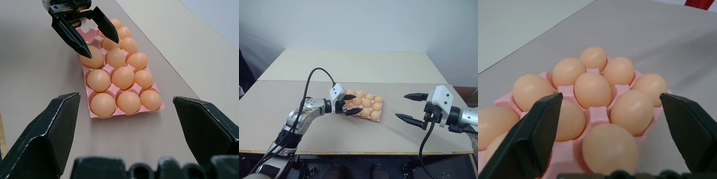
[request] closer one? the spot at [200, 136] / the spot at [94, 65]
[reply] The spot at [200, 136]
[request] Distance of the spot at [4, 125] relative to the spot at [43, 124]?
[reply] 202mm
[request] If I'm looking through this camera, how far away is the spot at [186, 131]?
[reply] 88mm
[request] How far into the scene is the spot at [43, 124], counting from the camera?
[reply] 60mm
[request] So how far away from us is the spot at [55, 148] in this picture?
[reply] 63mm
[request] Can you estimate how far the spot at [94, 65] is from the spot at [55, 148]?
[reply] 224mm
[request] How distant is the spot at [186, 131] from the spot at [200, 136]?
[reply] 15mm
[request] I want to know how far the spot at [4, 125] is from the camera.
[reply] 208mm
